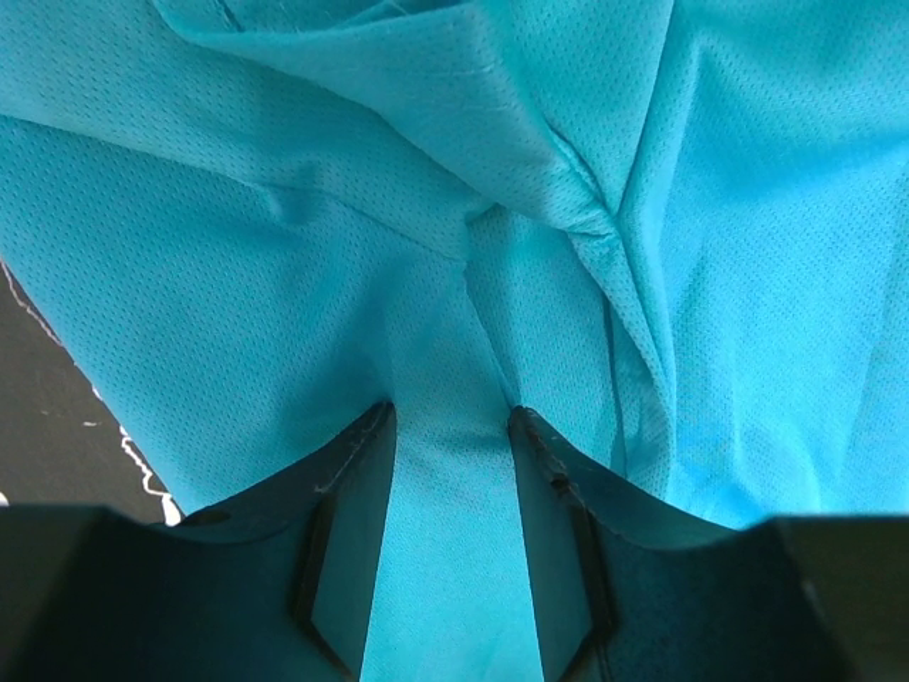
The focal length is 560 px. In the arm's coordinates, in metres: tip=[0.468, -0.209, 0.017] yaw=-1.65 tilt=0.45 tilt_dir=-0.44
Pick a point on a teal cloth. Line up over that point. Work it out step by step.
Teal cloth: pixel (617, 216)
Going straight down, the gripper lands at: (449, 417)
Error right in the picture ~ 0.037 m
Error up in the picture ~ 0.054 m
Picture right, in the arm's axes = (cos(yaw), sin(yaw)) = (cos(-1.65), sin(-1.65)) = (-0.079, -0.997)
Picture up, in the arm's axes = (-sin(yaw), cos(yaw)) = (0.997, -0.079)
Move = error right * picture right + error up * picture up = 0.037 * (-0.079, -0.997) + 0.054 * (0.997, -0.079) = (0.051, -0.041) m
Target = tip + move = (0.468, -0.209) + (0.051, -0.041) = (0.519, -0.250) m
Distance to move = sqrt(0.051**2 + (-0.041)**2) = 0.065 m
Lined up before the move (within 0.02 m)? 0.065 >= 0.02, so no
